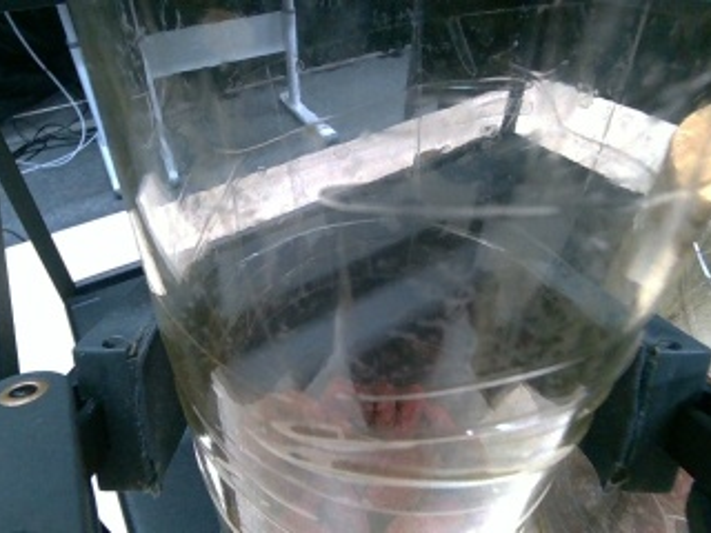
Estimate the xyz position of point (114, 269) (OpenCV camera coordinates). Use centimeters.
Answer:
(-15.4, 0.2, 29.8)

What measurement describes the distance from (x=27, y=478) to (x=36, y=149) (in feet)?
7.97

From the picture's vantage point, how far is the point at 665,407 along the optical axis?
2.91 inches

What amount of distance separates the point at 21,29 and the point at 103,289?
2080 millimetres

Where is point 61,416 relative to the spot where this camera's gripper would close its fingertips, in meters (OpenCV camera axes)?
(-0.039, 0.011, -0.056)

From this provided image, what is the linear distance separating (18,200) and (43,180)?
190.9cm

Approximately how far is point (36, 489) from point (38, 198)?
2.03m

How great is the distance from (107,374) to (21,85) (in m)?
2.39

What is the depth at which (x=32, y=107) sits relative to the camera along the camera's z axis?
195.9 centimetres

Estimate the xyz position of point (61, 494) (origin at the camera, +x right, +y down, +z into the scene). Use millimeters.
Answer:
(-30, 23, 47)

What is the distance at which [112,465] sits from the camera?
0.234ft

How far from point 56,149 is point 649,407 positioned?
240.2 cm

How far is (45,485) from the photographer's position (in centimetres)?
4.8

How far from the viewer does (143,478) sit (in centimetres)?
7.2

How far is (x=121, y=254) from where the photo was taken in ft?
1.11

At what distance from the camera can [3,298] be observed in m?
0.11

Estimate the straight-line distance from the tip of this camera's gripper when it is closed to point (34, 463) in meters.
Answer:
0.07

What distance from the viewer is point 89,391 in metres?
0.07

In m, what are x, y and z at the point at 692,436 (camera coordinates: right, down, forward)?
(0.048, 0.025, 0.072)

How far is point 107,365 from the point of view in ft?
0.22
